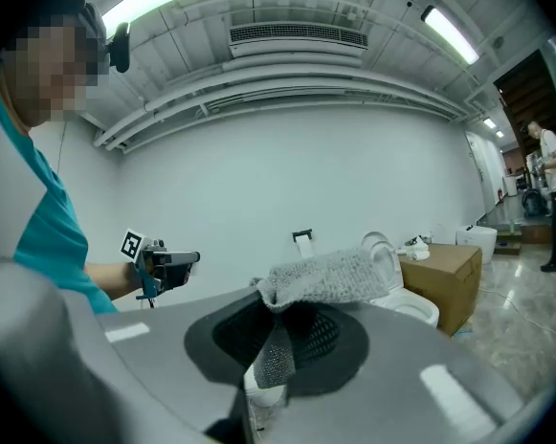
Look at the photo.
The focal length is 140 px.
**Question:** Could you estimate how far point (340, 115) is from the camera (metres)?
**Answer:** 1.45 meters

**Question:** Looking from the camera, how much further away is point (290, 188) than point (369, 243) (metres)?
**Answer:** 0.32 meters

**Question:** Give me the range from the camera to point (229, 175). [metres]
**Answer:** 1.45 meters

**Question:** Find the depth of point (304, 142). [metres]
**Answer:** 1.44 meters

**Question:** Point (213, 288) is how far from the camera (metres)?
**Answer:** 1.33 meters

